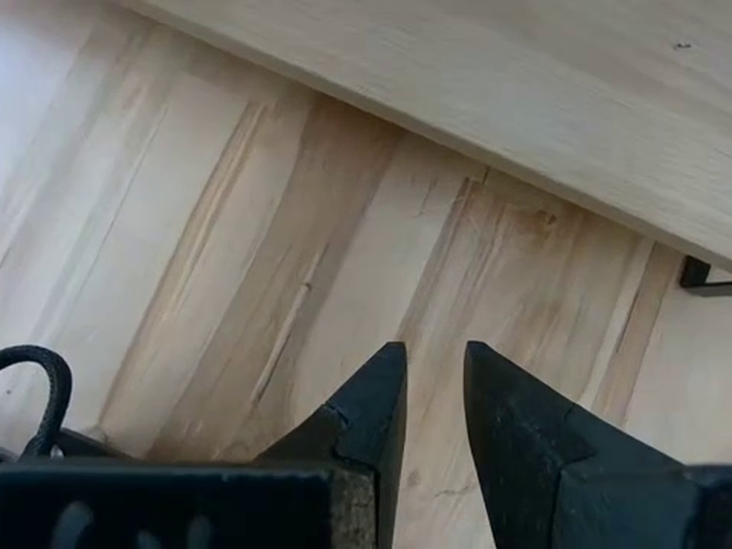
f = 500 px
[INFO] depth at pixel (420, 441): 201mm
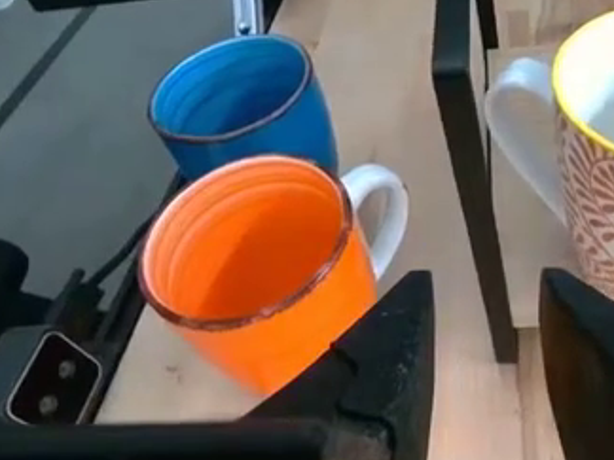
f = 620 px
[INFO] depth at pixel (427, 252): 356mm
